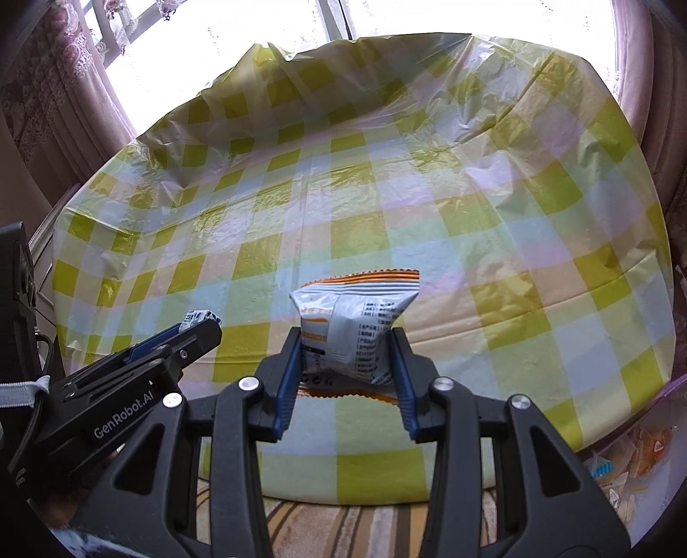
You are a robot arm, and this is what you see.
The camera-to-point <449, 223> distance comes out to 0.239 m.
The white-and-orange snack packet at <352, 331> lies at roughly 0.099 m from the camera.
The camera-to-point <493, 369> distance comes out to 0.151 m.
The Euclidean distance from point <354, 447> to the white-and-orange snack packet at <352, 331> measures 0.103 m.
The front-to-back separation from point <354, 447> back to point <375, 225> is 0.118 m.
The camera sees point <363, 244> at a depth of 0.251 m.
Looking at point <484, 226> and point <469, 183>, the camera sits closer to point <484, 226>.
